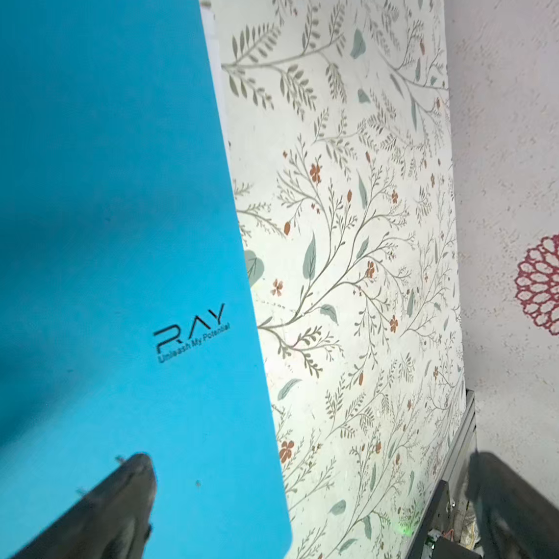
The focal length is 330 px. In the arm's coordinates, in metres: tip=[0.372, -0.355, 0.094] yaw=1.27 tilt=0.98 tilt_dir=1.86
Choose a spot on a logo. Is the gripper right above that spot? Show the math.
Logo: pixel (189, 328)
Spot straight below the gripper: (168, 411)
Offset right in the picture ≈ 0.009 m
Offset up in the picture ≈ 0.033 m
Picture right, in the arm's axes = (cos(yaw), sin(yaw)) = (cos(1.27), sin(1.27)) = (0.296, 0.955)
Picture up, in the arm's axes = (-sin(yaw), cos(yaw)) = (-0.955, 0.296)
Move = offset right × picture right + offset up × picture up = 0.009 × (0.296, 0.955) + 0.033 × (-0.955, 0.296) = (-0.029, 0.018) m
Target = tip + move = (0.372, -0.355) + (-0.029, 0.018) = (0.343, -0.337) m
Length of the move = √((-0.029)² + 0.018²) = 0.034 m
Lined up (within 0.02 m)? 0.034 ≥ 0.02, so no
